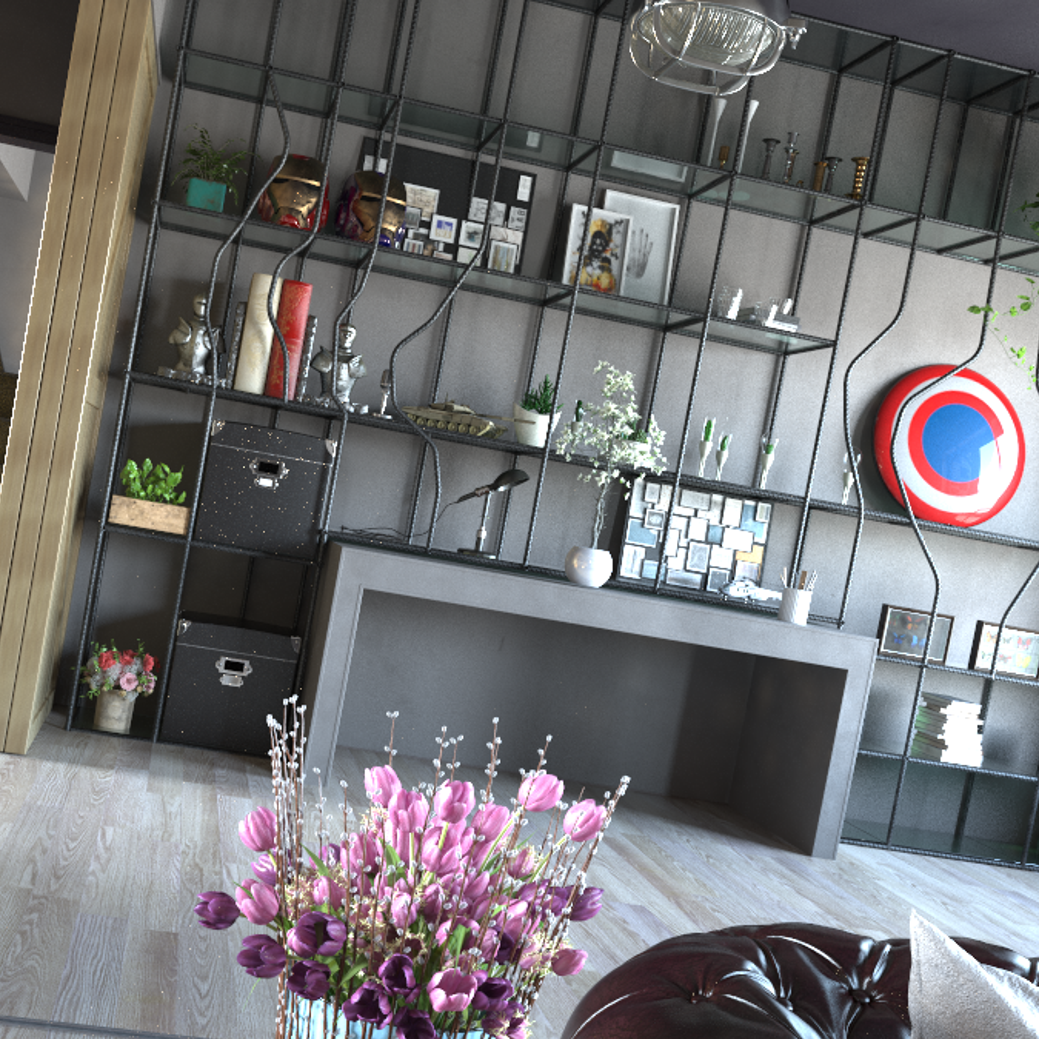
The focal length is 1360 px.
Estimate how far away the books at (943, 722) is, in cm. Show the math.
Edges: (914, 722), (980, 730)
True span: about 28.9 cm
Span in pixels = sqrt((980 - 914)^2 + (730 - 722)^2) = 66 px
Depth = focal length * true span / span in pixels = 1360 * 28.9 / 66 = 595.5 cm
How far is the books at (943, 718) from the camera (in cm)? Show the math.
Edges: (914, 718), (978, 726)
True span: about 27.8 cm
Span in pixels = sqrt((978 - 914)^2 + (726 - 718)^2) = 64 px
Depth = focal length * true span / span in pixels = 1360 * 27.8 / 64 = 590.8 cm
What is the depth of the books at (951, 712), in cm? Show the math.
Edges: (916, 710), (980, 711)
True span: about 27.6 cm
Span in pixels = sqrt((980 - 916)^2 + (711 - 710)^2) = 64 px
Depth = focal length * true span / span in pixels = 1360 * 27.6 / 64 = 586.5 cm
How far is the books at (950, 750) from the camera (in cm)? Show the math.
Edges: (910, 745), (982, 757)
True span: about 31.8 cm
Span in pixels = sqrt((982 - 910)^2 + (757 - 745)^2) = 73 px
Depth = focal length * true span / span in pixels = 1360 * 31.8 / 73 = 592.4 cm
